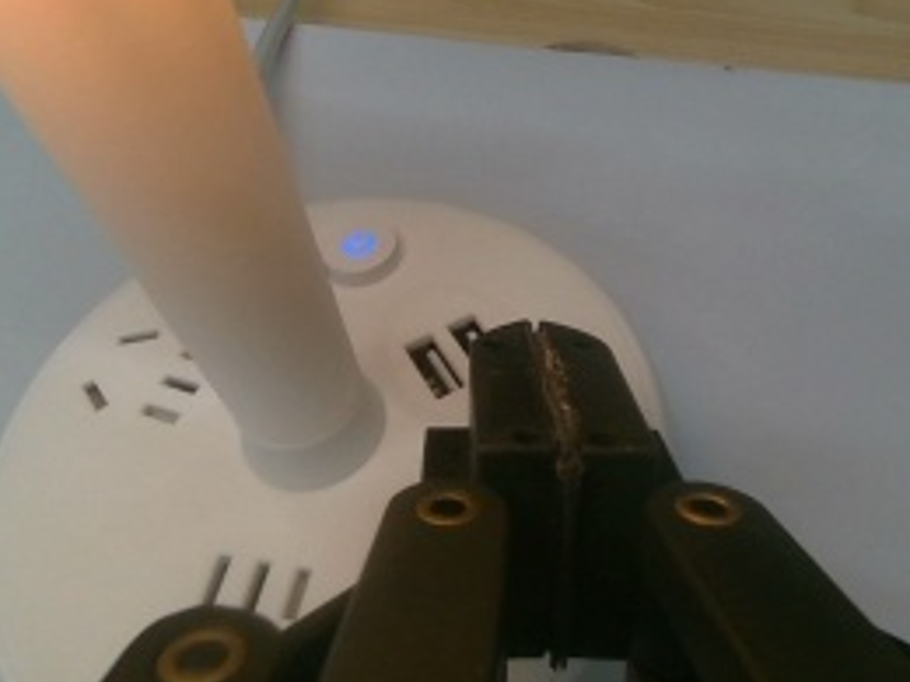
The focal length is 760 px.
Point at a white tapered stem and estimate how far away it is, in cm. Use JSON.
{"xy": [89, 8], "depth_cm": 5.9}
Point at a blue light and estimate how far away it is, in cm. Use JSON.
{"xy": [358, 246], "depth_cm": 14.9}
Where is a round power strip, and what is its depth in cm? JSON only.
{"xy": [134, 526], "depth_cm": 11.9}
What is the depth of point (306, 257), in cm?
9.2
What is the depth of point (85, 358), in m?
0.141
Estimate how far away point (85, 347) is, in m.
0.143
